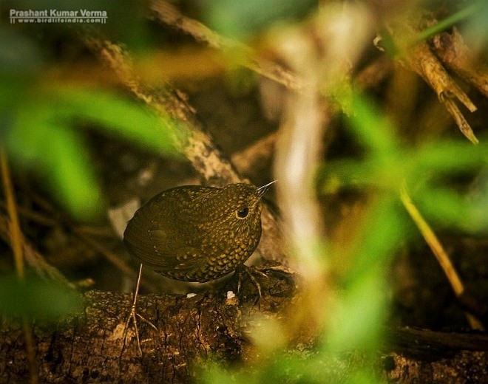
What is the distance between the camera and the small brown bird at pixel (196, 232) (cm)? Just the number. 39.1
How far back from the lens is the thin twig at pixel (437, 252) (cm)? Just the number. 44.5
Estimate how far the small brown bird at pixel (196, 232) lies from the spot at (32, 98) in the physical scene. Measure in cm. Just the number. 10.3
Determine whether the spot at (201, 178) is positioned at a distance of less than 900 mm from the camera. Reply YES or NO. YES
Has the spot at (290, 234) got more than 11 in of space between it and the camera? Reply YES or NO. YES
